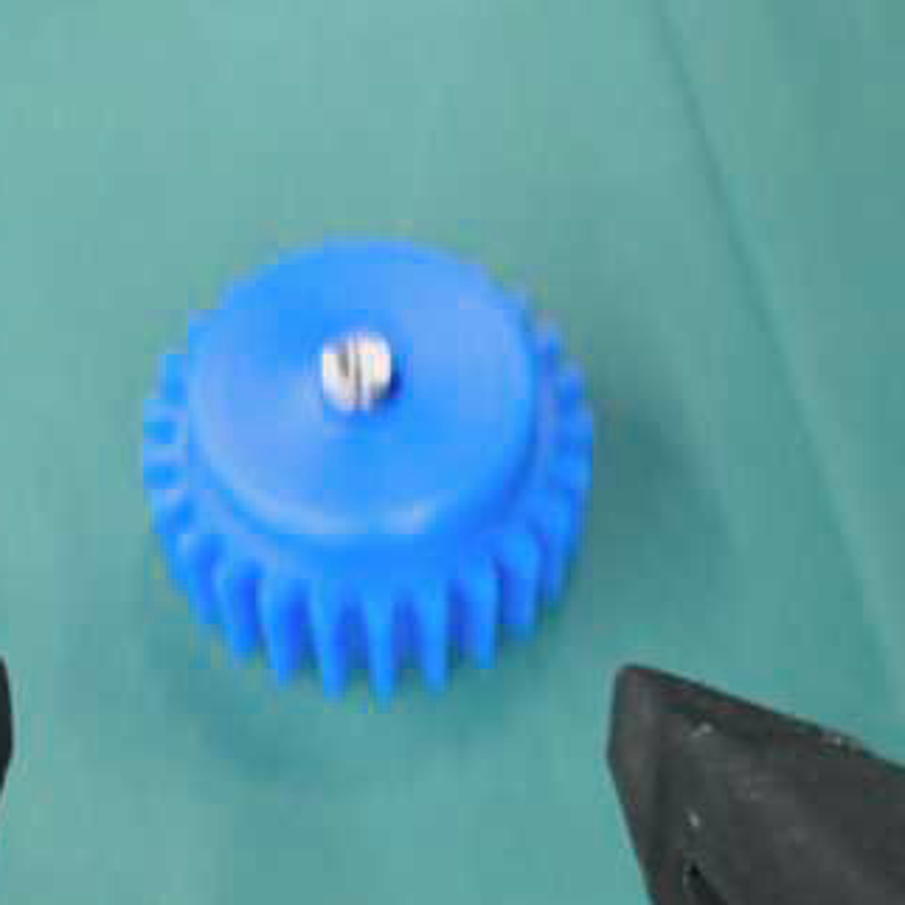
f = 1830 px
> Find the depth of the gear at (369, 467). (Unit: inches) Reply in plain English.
The distance from the camera to the gear at (369, 467) is 11.7 in.
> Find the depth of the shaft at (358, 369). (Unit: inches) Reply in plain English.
The distance from the camera to the shaft at (358, 369) is 11.9 in.
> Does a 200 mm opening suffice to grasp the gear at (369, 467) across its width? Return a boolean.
true
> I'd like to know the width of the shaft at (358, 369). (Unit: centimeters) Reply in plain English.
To grasp the shaft at (358, 369), the gripper must open about 1.2 cm.
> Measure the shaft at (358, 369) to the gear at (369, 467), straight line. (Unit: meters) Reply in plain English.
The gear at (369, 467) lies at a distance from the shaft at (358, 369) of about 0.017 m.
